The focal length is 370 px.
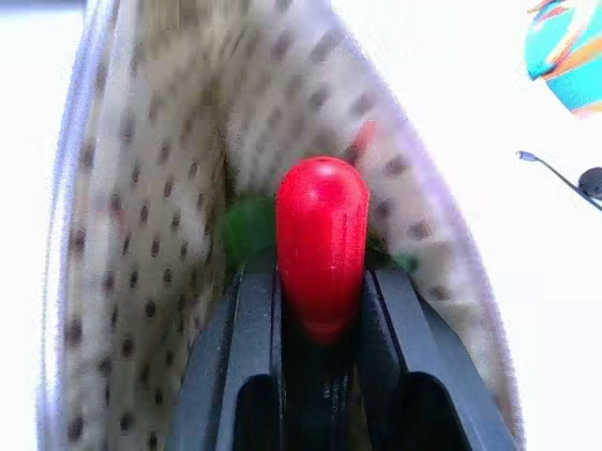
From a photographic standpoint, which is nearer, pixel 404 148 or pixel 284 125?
pixel 404 148

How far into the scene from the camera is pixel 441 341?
63mm

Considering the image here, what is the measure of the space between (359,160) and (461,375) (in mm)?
48

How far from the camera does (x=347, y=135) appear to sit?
0.280ft

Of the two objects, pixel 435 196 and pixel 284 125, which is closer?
pixel 435 196

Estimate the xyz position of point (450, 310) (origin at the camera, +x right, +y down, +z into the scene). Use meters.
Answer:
(0.032, 0.018, 0.076)

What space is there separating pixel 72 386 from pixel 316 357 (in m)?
0.048

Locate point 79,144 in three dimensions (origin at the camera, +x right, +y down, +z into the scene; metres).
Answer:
(-0.041, -0.016, 0.070)

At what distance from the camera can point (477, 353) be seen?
0.070 m

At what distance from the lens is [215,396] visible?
2.21 inches

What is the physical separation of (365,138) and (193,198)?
0.063m

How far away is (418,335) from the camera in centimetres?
6.2

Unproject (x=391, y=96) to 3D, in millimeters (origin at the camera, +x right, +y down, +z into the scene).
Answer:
(20, -27, 76)

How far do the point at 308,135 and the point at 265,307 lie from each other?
51 mm

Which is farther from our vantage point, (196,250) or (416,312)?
(196,250)

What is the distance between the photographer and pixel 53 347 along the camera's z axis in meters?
0.067

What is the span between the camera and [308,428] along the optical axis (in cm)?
8.9

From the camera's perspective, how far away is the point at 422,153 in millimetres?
76

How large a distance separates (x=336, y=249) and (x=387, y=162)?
0.025m

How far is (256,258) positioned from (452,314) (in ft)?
0.140

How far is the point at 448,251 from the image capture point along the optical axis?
0.253 feet
